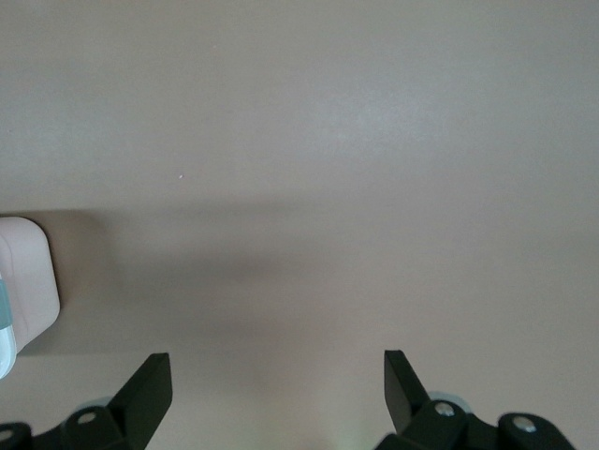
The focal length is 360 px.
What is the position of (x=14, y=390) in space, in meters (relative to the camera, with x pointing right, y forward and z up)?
(-0.522, 0.653, -0.298)

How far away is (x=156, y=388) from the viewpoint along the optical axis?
13.5cm

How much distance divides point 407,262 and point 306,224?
17.5 cm

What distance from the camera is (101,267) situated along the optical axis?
605mm

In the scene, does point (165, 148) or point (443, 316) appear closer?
point (165, 148)

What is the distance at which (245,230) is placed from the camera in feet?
1.922

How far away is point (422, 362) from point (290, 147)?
16.72 inches

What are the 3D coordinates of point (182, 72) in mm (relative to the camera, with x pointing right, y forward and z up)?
(-180, 543, 232)

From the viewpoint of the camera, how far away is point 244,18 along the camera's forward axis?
1.725 feet

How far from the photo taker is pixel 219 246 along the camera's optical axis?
1.941 ft

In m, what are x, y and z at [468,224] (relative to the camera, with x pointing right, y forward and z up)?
(0.265, 0.573, 0.003)

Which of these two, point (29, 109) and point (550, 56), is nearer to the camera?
point (550, 56)

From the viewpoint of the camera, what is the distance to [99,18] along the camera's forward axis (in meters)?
0.531

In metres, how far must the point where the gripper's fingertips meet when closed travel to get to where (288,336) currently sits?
0.472

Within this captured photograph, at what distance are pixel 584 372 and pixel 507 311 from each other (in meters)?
0.178

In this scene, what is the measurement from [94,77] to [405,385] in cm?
62.1

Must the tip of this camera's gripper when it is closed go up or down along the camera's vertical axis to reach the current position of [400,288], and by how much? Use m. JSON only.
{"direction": "down", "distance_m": 0.042}

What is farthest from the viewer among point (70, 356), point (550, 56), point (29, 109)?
point (70, 356)

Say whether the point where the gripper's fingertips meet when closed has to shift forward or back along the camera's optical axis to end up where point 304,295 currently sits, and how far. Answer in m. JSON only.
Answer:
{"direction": "forward", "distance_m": 0.440}

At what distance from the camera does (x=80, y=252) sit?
601 mm

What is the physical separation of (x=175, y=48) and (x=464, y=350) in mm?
671

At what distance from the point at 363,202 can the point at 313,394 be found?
1.149 ft

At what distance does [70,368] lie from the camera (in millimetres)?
642

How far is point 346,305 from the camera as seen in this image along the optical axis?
60.5 centimetres

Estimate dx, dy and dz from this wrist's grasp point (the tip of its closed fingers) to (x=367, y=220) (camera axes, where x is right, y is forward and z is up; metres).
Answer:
(0.115, 0.413, 0.069)

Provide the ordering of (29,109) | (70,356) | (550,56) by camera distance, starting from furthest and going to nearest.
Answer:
(70,356), (29,109), (550,56)

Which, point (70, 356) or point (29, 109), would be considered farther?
point (70, 356)
